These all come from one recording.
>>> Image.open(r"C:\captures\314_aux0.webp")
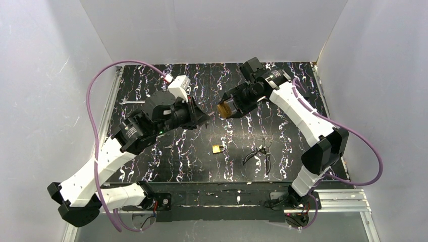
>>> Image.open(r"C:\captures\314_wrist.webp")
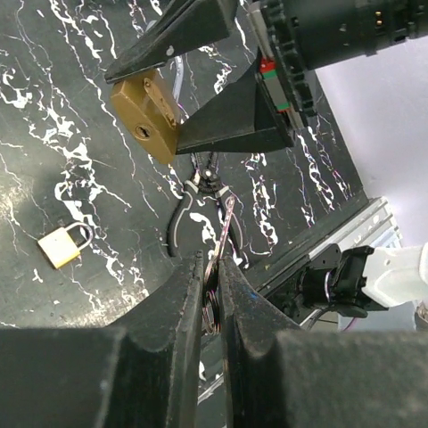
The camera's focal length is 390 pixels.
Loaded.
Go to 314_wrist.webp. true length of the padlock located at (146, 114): 5.4 cm
